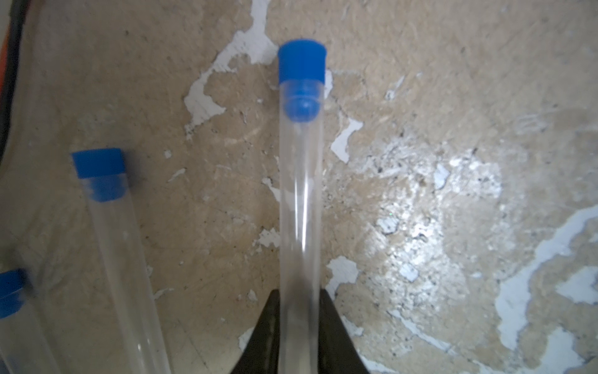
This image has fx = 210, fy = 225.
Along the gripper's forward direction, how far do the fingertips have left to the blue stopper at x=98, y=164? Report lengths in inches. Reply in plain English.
Counting only the direction the gripper points, the blue stopper at x=98, y=164 is ahead of the jaw tips by 0.7 inches.
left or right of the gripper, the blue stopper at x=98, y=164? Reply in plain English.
For alignment with the blue stopper at x=98, y=164, the direction of travel is left.
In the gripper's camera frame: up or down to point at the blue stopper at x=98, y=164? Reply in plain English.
Seen from the hand camera, aiming at the blue stopper at x=98, y=164 calls for a shift up.
